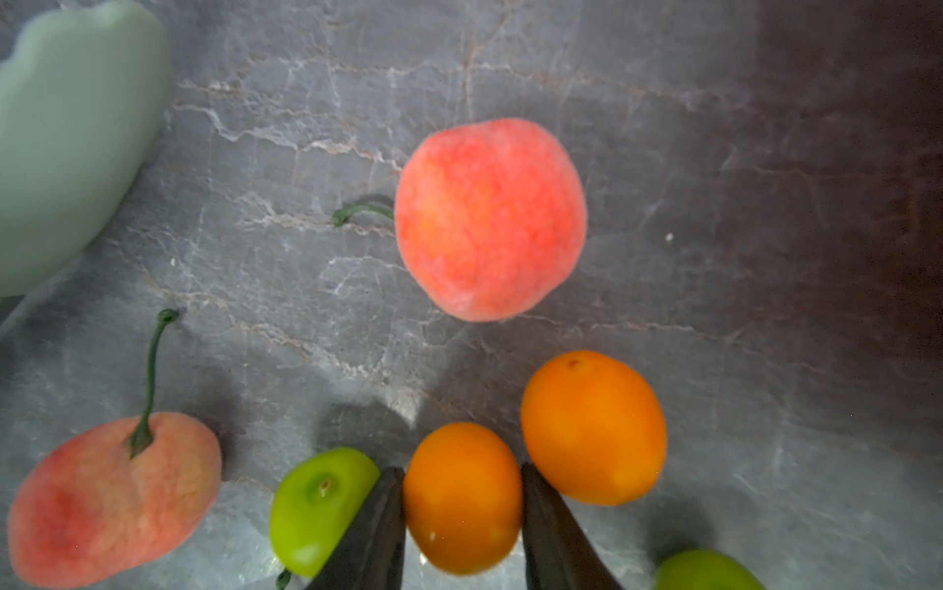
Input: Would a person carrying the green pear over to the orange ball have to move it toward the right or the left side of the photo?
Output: right
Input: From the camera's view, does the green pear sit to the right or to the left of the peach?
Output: left
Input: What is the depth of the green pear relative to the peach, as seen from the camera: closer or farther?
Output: farther
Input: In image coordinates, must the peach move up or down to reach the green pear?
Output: down
